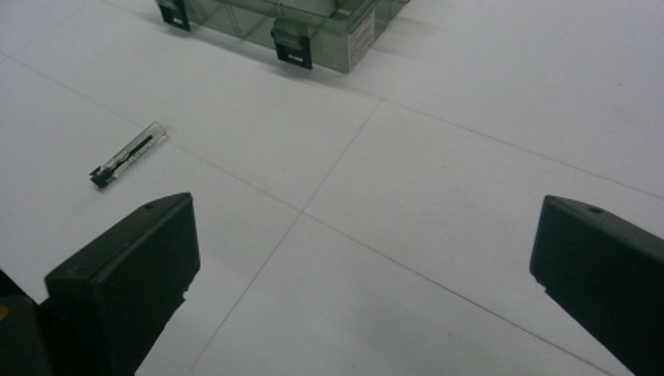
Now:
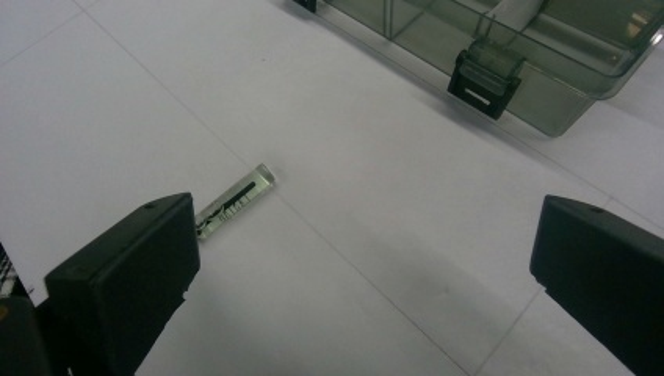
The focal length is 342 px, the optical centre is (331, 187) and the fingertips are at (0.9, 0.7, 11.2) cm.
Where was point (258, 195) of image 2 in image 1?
[155, 144]
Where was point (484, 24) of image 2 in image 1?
[278, 9]
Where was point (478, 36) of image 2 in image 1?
[277, 17]
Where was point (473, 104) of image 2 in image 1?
[296, 64]
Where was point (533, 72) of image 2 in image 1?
[316, 32]
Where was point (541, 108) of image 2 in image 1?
[335, 57]
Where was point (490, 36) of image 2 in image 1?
[286, 16]
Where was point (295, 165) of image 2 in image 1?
[181, 122]
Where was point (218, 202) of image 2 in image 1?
[124, 150]
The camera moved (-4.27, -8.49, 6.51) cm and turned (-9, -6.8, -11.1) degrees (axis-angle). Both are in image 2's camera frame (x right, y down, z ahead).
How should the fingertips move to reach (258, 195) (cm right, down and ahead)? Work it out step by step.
Match in image 1: (155, 144)
Lens distortion: small
Corrected for the turn = (155, 144) rotated by (9, 6.8, 11.1) degrees = (214, 62)
Disparity in y = 62 - 195 = -133 px
Pixels from centre = 62 - 187 = -125 px
Depth = (focal length · move down - pixels from centre · move ahead) / disparity = (342 · (-8.49) - (-125) · 6.51) / (-133) = (-2903.58 - (-813.75)) / (-133) = -2089.83 / (-133) = 15.7 cm
Right of the camera = (x - centre x) · depth / focal length = (258 - 331) · 15.7 / 342 = -3.4 cm
Down from the camera = (y - centre y) · depth / focal length = (195 - 187) · 15.7 / 342 = 0.4 cm
From the fingertips = (right, down, depth) - fingertips = (-3.4, 0.4, 15.7) - (0.9, 0.7, 11.2) = (-4.3, -0.3, 4.5) cm
Between the fingers? no
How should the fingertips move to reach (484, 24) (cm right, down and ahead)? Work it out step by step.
Match in image 1: (278, 9)
Lens distortion: small
Corrected for the turn = (278, 9) rotated by (9, 6.8, 11.1) degrees = (360, -68)
Disparity in x = 360 - 484 = -124 px
Pixels from centre = 360 - 331 = 29 px
Depth = (focal length · move right - pixels from centre · move ahead) / disparity = (342 · (-4.27) - 29 · 6.51) / (-124) = (-1460.34 - 188.79) / (-124) = -1649.13 / (-124) = 13.3 cm
Right of the camera = (x - centre x) · depth / focal length = (484 - 331) · 13.3 / 342 = 6.0 cm
Down from the camera = (y - centre y) · depth / focal length = (24 - 187) · 13.3 / 342 = -6.3 cm
From the fingertips = (right, down, depth) - fingertips = (6.0, -6.3, 13.3) - (0.9, 0.7, 11.2) = (5.1, -7.0, 2.1) cm
Between the fingers? no
